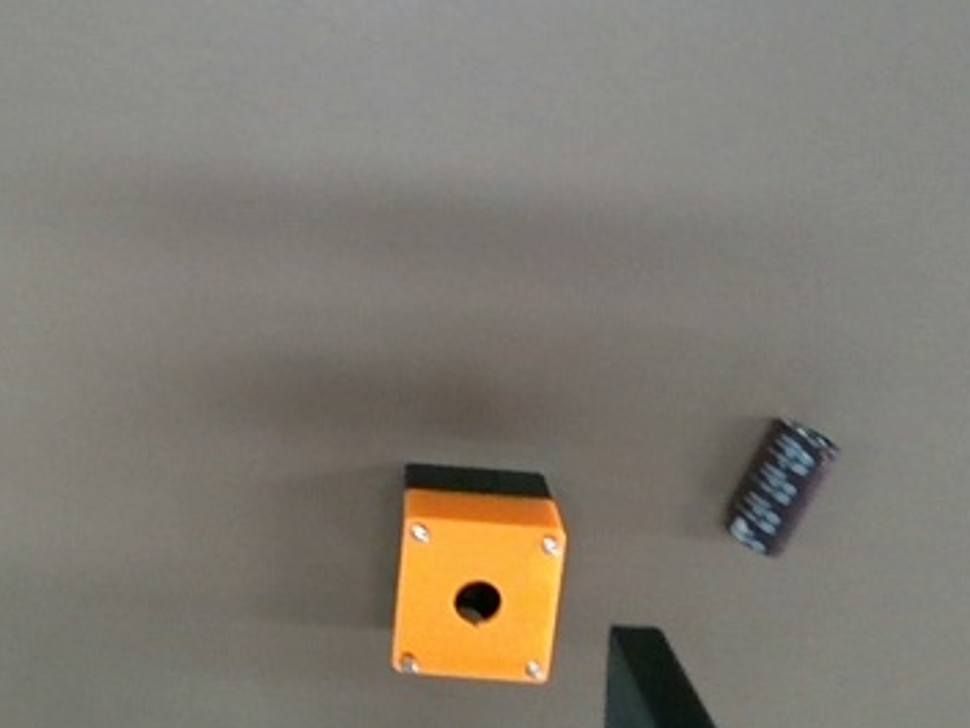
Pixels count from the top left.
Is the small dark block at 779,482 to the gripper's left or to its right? Going by the photo, right.
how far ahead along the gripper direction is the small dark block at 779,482 About 32.9 centimeters along the axis.
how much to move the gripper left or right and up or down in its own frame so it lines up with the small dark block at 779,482 Move 20.5 centimeters right and 8.2 centimeters down.
